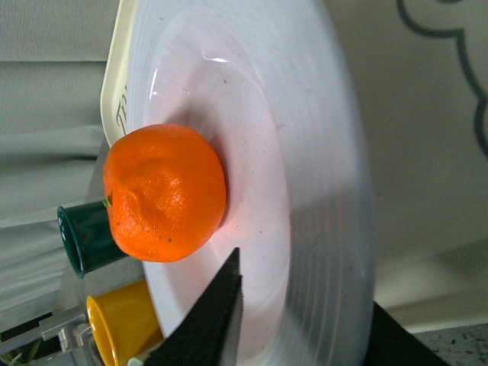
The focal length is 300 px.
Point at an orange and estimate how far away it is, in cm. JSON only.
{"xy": [165, 182], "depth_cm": 13.8}
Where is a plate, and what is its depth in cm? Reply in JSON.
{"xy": [300, 289], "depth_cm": 7.8}
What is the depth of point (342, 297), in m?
0.068
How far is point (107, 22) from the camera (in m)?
0.232
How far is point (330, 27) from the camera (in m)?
0.062
